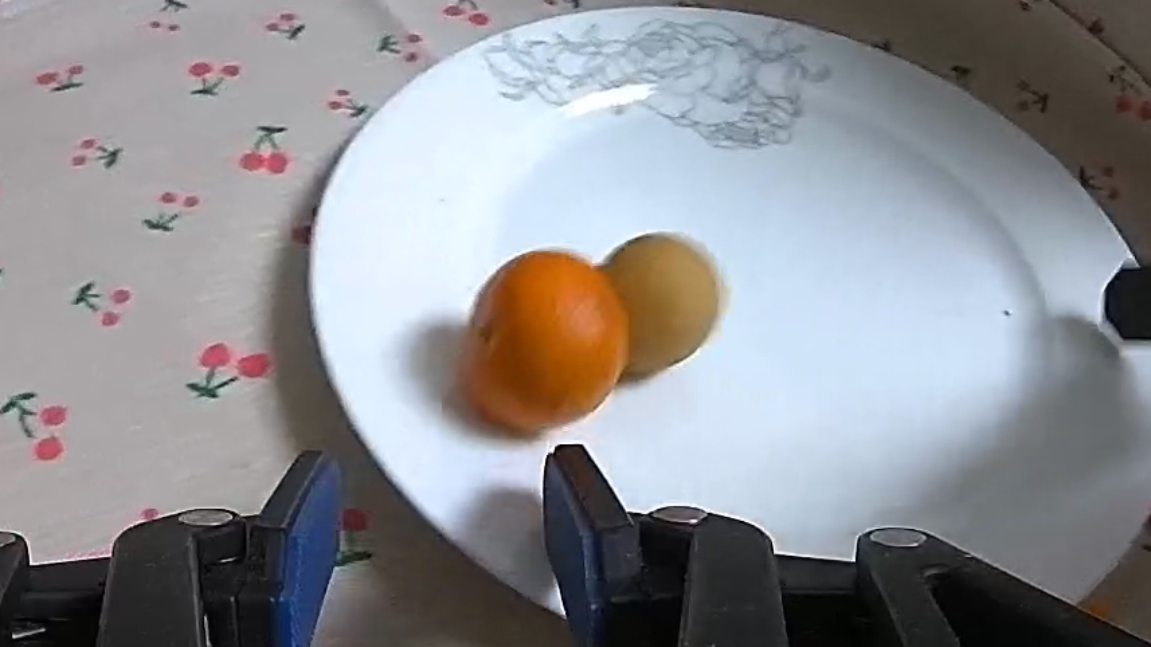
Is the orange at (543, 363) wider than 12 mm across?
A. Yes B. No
A

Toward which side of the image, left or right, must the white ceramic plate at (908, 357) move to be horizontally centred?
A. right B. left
B

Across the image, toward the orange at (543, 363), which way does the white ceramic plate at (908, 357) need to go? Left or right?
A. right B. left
B

